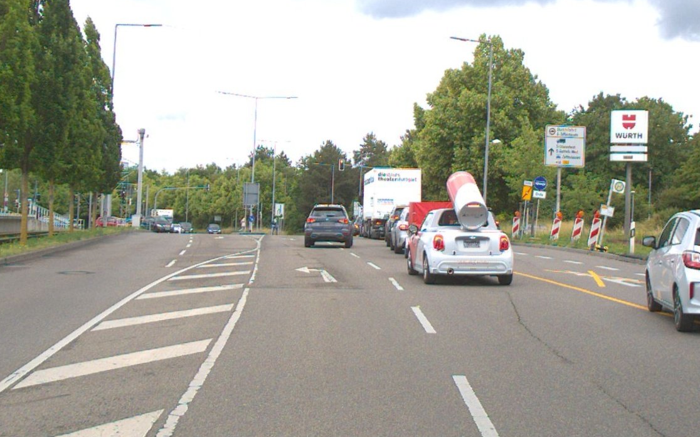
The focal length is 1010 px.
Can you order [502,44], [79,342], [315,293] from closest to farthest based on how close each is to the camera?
1. [79,342]
2. [315,293]
3. [502,44]

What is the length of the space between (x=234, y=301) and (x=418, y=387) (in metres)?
7.03

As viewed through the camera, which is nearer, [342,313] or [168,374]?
[168,374]

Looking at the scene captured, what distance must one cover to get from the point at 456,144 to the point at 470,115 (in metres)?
1.95

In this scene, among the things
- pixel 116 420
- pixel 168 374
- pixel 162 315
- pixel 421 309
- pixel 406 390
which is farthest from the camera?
pixel 421 309

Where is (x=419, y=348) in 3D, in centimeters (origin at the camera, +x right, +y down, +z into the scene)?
(73, 129, 1059)

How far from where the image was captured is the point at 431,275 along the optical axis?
1951cm

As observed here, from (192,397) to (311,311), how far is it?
620cm

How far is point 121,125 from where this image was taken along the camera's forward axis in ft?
177

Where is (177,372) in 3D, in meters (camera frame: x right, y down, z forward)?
(-1.50, 1.28, 8.86)

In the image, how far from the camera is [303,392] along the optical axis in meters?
8.02

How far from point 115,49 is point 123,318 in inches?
1839

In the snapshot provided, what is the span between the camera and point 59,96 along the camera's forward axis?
105 feet

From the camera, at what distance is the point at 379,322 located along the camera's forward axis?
41.8 ft

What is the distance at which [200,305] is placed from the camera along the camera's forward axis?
14403mm

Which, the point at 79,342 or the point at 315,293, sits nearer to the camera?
the point at 79,342

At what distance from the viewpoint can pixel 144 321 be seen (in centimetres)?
1237

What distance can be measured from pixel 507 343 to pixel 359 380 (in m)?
3.04

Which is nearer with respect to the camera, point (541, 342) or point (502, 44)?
point (541, 342)

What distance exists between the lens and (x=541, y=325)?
42.0ft

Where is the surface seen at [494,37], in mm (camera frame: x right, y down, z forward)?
(9427, -11193, 65520)

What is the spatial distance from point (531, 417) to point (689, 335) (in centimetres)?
546

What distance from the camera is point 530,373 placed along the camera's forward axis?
9079mm
